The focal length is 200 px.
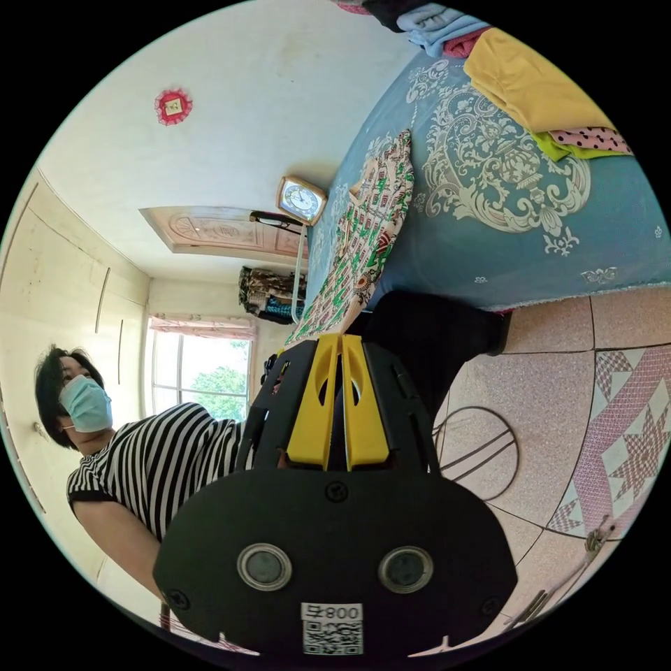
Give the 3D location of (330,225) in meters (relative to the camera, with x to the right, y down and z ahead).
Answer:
(-0.055, -0.748, 1.146)

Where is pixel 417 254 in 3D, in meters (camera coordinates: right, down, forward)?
(0.174, -0.194, 0.393)

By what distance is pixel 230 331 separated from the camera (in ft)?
11.22

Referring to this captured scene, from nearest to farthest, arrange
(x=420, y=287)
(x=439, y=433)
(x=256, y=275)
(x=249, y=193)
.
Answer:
(x=420, y=287) → (x=439, y=433) → (x=249, y=193) → (x=256, y=275)

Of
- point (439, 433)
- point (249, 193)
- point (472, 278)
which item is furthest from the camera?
point (249, 193)

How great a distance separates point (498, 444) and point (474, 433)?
0.481 feet

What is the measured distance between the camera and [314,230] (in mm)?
1605

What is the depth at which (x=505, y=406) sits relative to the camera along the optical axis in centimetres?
62.8

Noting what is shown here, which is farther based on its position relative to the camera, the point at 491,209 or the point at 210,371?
the point at 210,371

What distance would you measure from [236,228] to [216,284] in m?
1.87

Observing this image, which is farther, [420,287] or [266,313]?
[266,313]

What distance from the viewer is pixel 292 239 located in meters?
2.25

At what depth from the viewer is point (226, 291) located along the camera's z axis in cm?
341.0

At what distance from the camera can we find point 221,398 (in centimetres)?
359.1

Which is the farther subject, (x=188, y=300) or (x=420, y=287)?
(x=188, y=300)

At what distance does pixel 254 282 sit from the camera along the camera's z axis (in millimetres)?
2777

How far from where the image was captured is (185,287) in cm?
313.0

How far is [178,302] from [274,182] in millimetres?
3309

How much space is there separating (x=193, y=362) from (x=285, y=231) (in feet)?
10.45

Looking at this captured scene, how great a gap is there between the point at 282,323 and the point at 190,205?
7.915 ft

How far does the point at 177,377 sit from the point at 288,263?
10.797ft

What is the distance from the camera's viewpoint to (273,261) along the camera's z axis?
8.899 feet

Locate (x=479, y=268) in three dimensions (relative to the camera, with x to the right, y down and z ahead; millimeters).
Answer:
(263, -137, 298)
